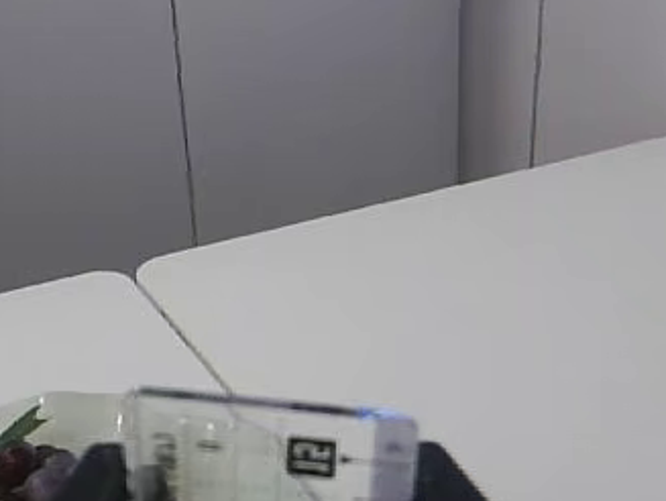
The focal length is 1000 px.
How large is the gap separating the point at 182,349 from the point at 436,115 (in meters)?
0.776

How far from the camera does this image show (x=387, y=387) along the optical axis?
0.614 m

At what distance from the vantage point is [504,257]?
0.786 metres

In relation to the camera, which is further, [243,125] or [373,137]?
[373,137]

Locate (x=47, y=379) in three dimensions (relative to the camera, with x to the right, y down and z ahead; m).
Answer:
(-0.182, 0.083, 0.627)

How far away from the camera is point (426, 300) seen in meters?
0.721

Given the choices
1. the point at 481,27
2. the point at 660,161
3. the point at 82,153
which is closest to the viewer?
the point at 660,161

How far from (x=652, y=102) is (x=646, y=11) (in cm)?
9.6

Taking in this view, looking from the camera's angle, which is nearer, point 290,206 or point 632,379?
point 632,379

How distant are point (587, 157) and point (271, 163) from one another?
0.415 meters

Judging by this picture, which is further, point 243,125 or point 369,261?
point 243,125

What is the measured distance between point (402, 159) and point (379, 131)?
0.191ft

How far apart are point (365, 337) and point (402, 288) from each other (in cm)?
7.8

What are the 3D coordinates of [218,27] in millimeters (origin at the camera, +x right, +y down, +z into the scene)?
(-132, -258, 1152)

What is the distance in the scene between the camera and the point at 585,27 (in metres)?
1.165

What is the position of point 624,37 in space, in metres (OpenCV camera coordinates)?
(0.315, -0.231, 1.117)

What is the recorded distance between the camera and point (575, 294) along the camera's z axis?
72.4 cm

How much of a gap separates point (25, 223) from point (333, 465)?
106.3 cm

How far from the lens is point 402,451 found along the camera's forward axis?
0.335 ft

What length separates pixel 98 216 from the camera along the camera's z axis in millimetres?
1150

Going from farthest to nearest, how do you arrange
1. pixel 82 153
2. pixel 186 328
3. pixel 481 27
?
pixel 481 27
pixel 82 153
pixel 186 328

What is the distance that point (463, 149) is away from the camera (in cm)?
141.5

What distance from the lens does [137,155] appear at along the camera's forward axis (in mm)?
1151
